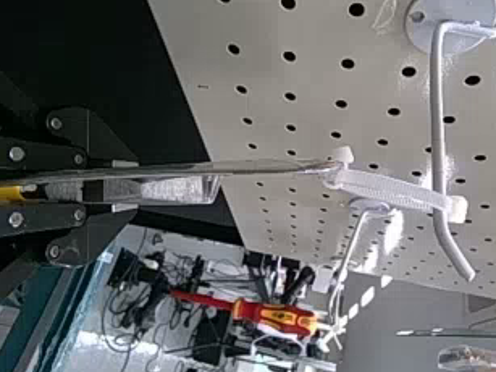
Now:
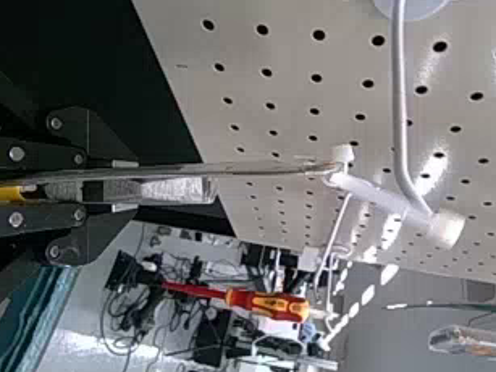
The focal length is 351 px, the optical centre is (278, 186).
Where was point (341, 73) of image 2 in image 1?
[367, 100]
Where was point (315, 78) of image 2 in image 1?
[340, 104]
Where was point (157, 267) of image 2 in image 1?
[159, 265]
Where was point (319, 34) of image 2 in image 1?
[347, 63]
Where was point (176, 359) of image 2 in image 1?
[176, 357]
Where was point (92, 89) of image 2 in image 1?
[108, 102]
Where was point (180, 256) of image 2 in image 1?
[181, 254]
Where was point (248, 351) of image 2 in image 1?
[247, 350]
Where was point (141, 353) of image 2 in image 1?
[141, 350]
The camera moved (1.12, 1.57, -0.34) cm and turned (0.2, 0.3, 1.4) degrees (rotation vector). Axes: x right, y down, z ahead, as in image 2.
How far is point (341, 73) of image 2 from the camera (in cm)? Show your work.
In image 1: (367, 100)
Lens distortion: small
With the camera's turn undone = (367, 100) rotated by (-0.2, -0.3, -1.4) degrees = (363, 99)
Parallax in y = 99 - 73 = 26 px
Pixels from centre = 99 - 186 = -87 px
Depth = (focal length * move down - pixels from centre * move ahead) / parallax = (351 * 1.57 - (-87) * (-0.34)) / 26 = (551.07 - 29.58) / 26 = 521.49 / 26 = 20.1 cm
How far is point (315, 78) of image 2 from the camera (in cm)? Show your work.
In image 1: (340, 104)
Lens distortion: small
With the camera's turn undone = (340, 104) rotated by (-0.2, -0.3, -1.4) degrees = (336, 104)
Parallax in y = 104 - 78 = 26 px
Pixels from centre = 104 - 186 = -82 px
Depth = (focal length * move down - pixels from centre * move ahead) / parallax = (351 * 1.57 - (-82) * (-0.34)) / 26 = (551.07 - 27.88) / 26 = 523.19 / 26 = 20.1 cm
